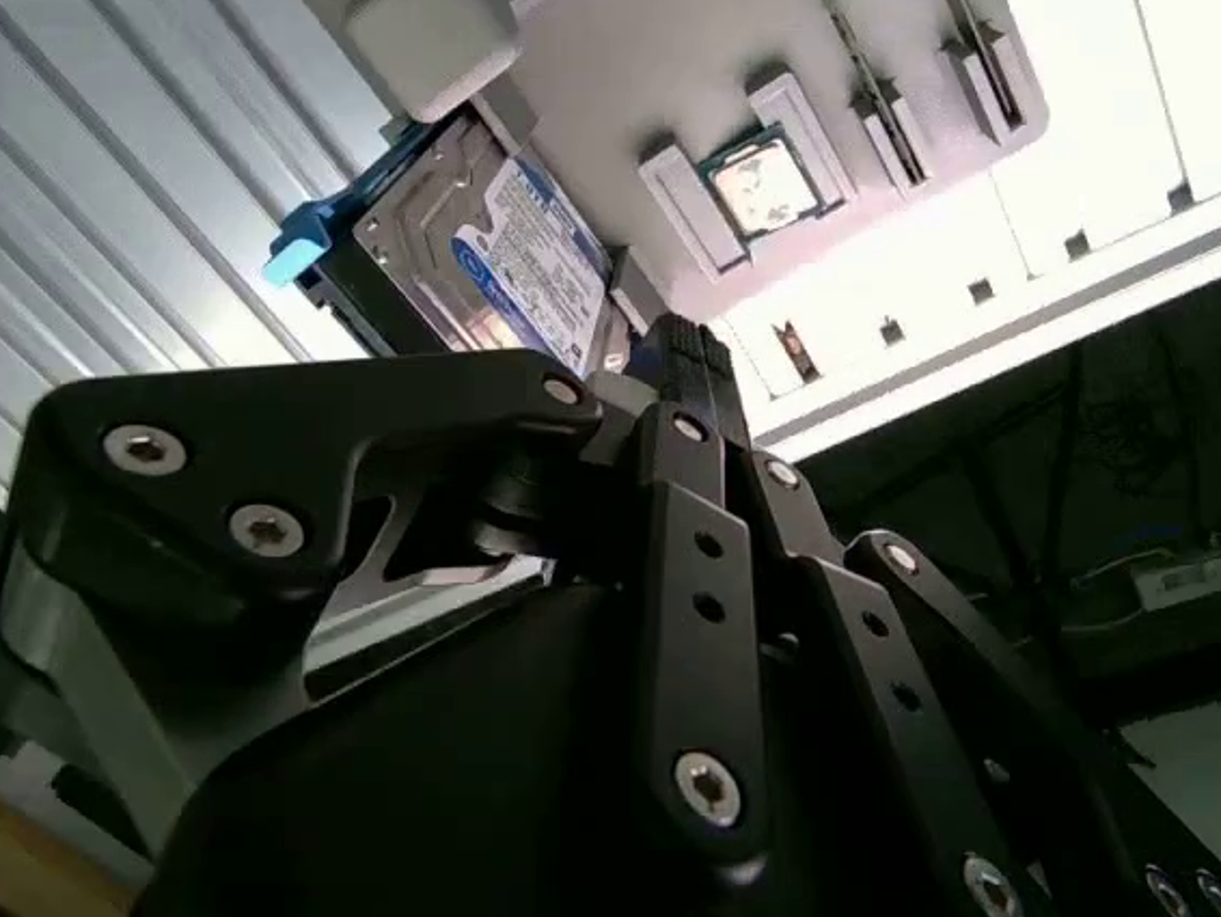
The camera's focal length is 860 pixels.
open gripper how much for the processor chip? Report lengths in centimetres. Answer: Approx. 3.1cm
